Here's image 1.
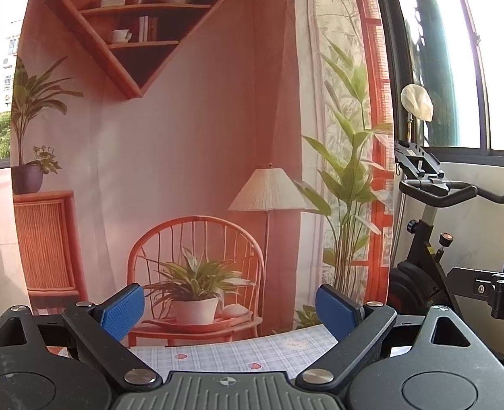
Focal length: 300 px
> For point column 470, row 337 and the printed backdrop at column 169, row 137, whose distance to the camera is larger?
printed backdrop at column 169, row 137
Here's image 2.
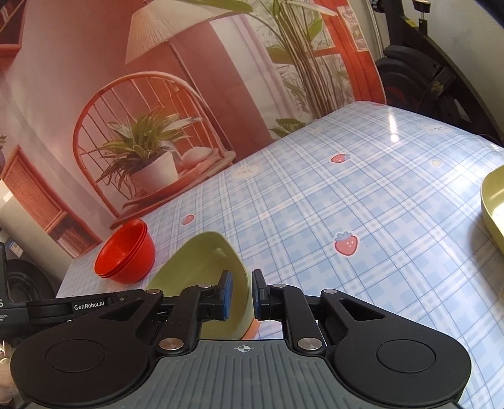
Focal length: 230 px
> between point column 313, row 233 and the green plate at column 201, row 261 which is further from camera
point column 313, row 233
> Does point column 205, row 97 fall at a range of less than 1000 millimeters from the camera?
Yep
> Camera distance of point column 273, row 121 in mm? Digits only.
602
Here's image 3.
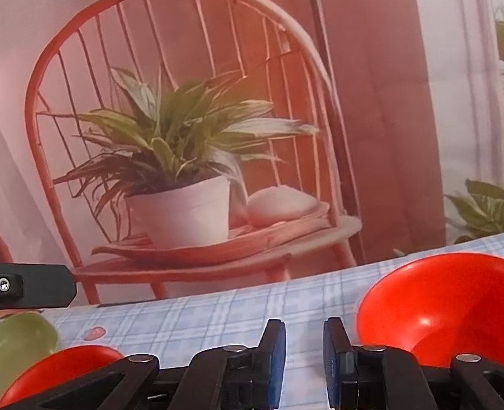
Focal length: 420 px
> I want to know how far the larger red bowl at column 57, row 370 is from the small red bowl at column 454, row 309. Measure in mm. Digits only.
293
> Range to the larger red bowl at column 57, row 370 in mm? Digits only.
284
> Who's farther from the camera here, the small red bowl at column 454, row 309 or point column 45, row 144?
point column 45, row 144
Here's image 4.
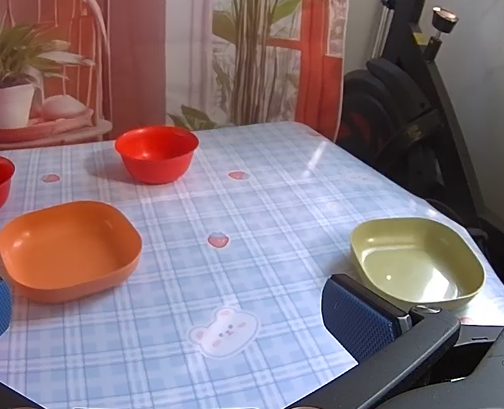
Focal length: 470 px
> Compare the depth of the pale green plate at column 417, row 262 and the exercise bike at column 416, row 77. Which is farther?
exercise bike
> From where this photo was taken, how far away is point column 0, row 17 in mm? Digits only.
729
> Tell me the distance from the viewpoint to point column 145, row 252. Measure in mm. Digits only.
529
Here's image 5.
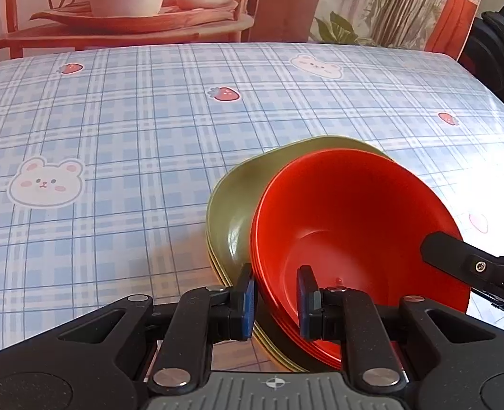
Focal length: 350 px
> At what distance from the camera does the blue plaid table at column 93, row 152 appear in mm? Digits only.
270
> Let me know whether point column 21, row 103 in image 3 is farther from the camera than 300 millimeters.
Yep
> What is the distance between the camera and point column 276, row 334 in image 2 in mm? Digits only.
190
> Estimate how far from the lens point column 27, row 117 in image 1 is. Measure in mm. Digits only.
641
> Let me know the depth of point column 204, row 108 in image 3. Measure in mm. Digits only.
493
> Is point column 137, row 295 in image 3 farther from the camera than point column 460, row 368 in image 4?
Yep
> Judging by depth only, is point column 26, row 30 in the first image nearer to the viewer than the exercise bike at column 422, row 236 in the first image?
Yep
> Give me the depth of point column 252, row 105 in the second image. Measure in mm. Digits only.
567
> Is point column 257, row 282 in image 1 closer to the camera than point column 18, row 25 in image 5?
Nope
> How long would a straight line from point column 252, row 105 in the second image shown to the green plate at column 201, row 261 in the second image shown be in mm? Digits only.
504
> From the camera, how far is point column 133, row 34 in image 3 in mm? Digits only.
463
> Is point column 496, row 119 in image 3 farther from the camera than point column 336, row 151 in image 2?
Yep
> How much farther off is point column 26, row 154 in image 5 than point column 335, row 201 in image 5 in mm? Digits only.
70
